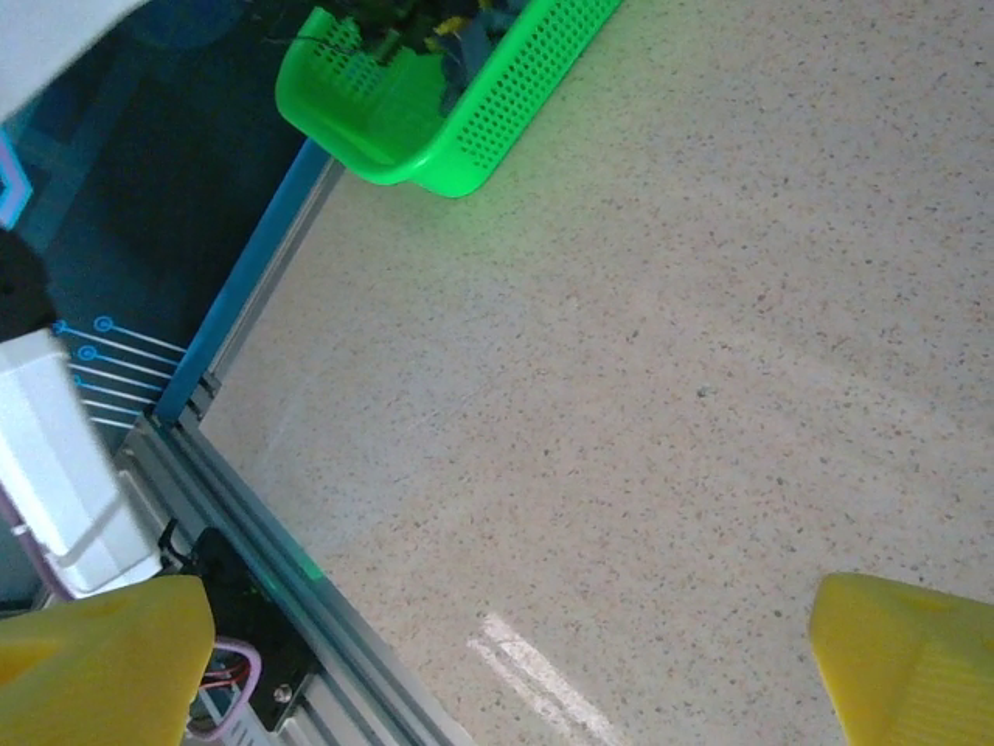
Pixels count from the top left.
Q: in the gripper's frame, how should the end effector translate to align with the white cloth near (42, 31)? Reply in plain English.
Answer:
Along its own axes, the gripper should go toward the white cloth by 233 mm left and 95 mm up.
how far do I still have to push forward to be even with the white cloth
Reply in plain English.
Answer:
The remaining forward travel before the fingers are even with the white cloth is 282 mm.
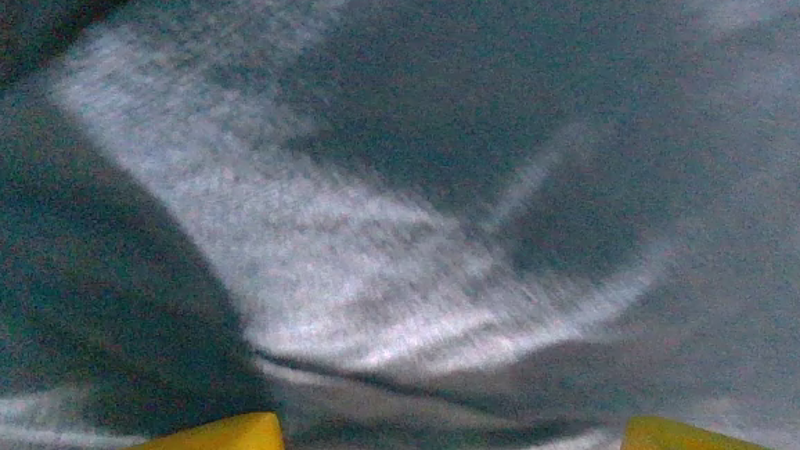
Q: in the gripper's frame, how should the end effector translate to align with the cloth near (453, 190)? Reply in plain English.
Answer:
Along its own axes, the gripper should go toward the cloth by 0 mm right and 41 mm up.
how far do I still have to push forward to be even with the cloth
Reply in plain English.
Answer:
The remaining forward travel before the fingers are even with the cloth is 14 mm.
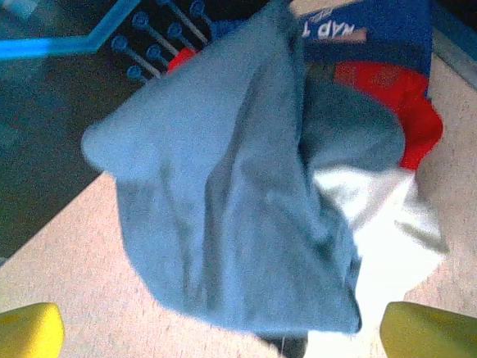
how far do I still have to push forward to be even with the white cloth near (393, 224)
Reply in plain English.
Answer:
The remaining forward travel before the fingers are even with the white cloth is 120 mm.
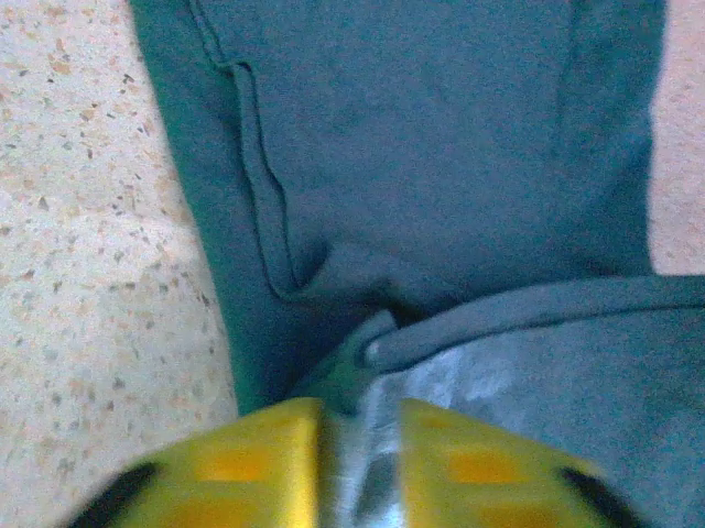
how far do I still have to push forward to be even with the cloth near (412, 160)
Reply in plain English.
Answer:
The remaining forward travel before the fingers are even with the cloth near (412, 160) is 106 mm.
